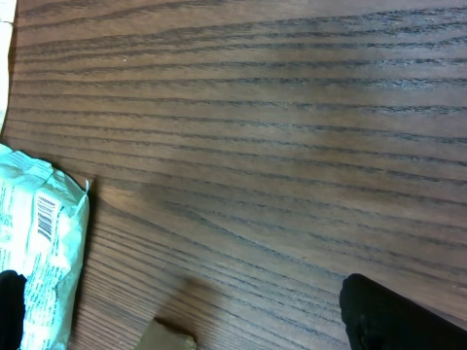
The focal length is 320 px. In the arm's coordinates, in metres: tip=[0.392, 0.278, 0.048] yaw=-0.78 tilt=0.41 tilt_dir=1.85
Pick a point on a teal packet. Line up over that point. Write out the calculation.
Teal packet: pixel (32, 209)
Going straight down, the gripper lands at: (233, 224)
Error right in the picture ≈ -0.105 m
Error up in the picture ≈ -0.001 m
Picture right, in the arm's axes = (cos(yaw), sin(yaw)) = (cos(-0.78), sin(-0.78)) = (0.711, -0.703)
Picture up, in the arm's axes = (-sin(yaw), cos(yaw)) = (0.703, 0.711)
Move = error right × picture right + error up × picture up = -0.105 × (0.711, -0.703) + (-0.001) × (0.703, 0.711) = (-0.075, 0.073) m
Target = tip + move = (0.392, 0.278) + (-0.075, 0.073) = (0.317, 0.351) m
Length of the move = √((-0.075)² + 0.073²) = 0.105 m
Lined up before the move (within 0.02 m)? 0.105 ≥ 0.02, so no
